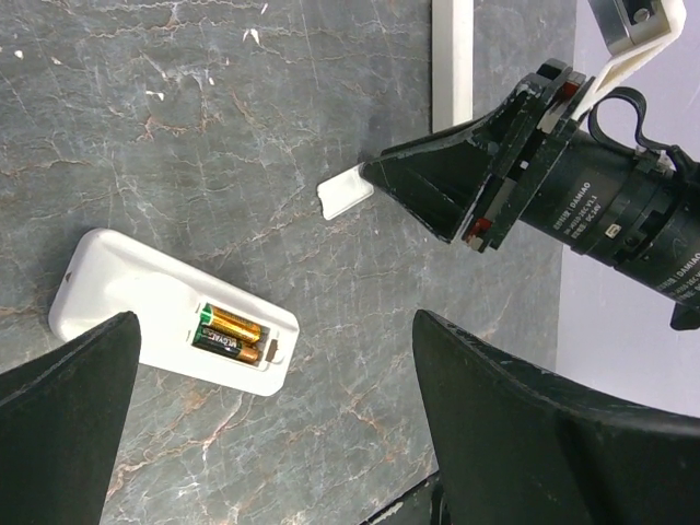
jaw tip to the gold-banded seated battery at (x=213, y=341) distance = 3.4 inches.
